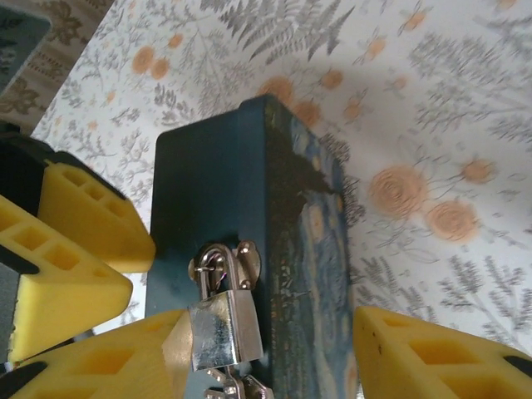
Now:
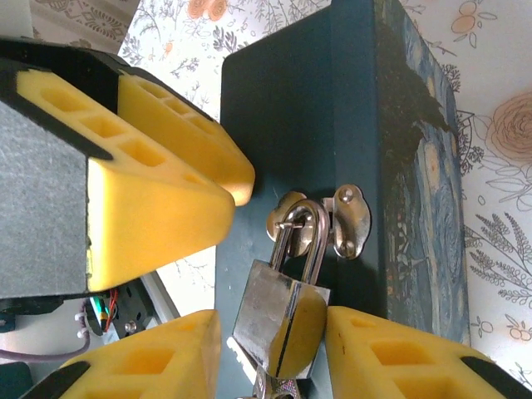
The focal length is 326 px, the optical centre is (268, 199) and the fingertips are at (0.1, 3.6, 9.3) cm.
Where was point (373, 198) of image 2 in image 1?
[262, 249]
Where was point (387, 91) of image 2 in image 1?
[275, 174]
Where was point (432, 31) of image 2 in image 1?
[331, 114]
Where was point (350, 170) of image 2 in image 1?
[247, 229]
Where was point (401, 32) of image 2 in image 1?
[288, 131]
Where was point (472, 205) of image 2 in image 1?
[358, 250]
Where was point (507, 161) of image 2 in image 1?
[381, 217]
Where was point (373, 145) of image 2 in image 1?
[263, 212]
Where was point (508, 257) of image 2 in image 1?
[382, 290]
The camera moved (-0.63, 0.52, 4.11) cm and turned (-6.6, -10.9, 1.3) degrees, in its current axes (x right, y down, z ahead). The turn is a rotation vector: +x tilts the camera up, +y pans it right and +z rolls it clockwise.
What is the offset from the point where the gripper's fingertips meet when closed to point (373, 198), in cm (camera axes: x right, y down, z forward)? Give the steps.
In image 1: (262, 249)
Lens distortion: small
With the camera's turn undone = (262, 249) rotated by (6.6, 10.9, -1.3) degrees = (325, 211)
Parallax in x = 325 - 373 = -48 px
Pixels from centre = 325 - 268 = 57 px
Depth = (focal length · move right - pixels from centre · move ahead) / parallax = (326 · (-0.63) - 57 · 4.11) / (-48) = (-205.38 - 234.27) / (-48) = -439.65 / (-48) = 9.2 cm
Right of the camera = (x - centre x) · depth / focal length = (373 - 268) · 9.2 / 326 = 3.0 cm
Down from the camera = (y - centre y) · depth / focal length = (198 - 199) · 9.2 / 326 = 0.0 cm
From the fingertips = (right, down, depth) - fingertips = (3.0, 0.0, 9.2) - (0.1, 3.6, 9.3) = (2.9, -3.6, -0.1) cm
Between the fingers? no
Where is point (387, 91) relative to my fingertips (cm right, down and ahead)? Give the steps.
In image 1: (275, 174)
Lens distortion: small
With the camera's turn undone = (275, 174) rotated by (6.6, 10.9, -1.3) degrees = (338, 134)
Parallax in x = 338 - 387 = -49 px
Pixels from centre = 338 - 268 = 70 px
Depth = (focal length · move right - pixels from centre · move ahead) / parallax = (326 · (-0.63) - 70 · 4.11) / (-49) = (-205.38 - 287.7) / (-49) = -493.08 / (-49) = 10.1 cm
Right of the camera = (x - centre x) · depth / focal length = (387 - 268) · 10.1 / 326 = 3.7 cm
Down from the camera = (y - centre y) · depth / focal length = (91 - 199) · 10.1 / 326 = -3.3 cm
From the fingertips = (right, down, depth) - fingertips = (3.7, -3.3, 10.1) - (0.1, 3.6, 9.3) = (3.6, -6.9, 0.8) cm
Between the fingers? no
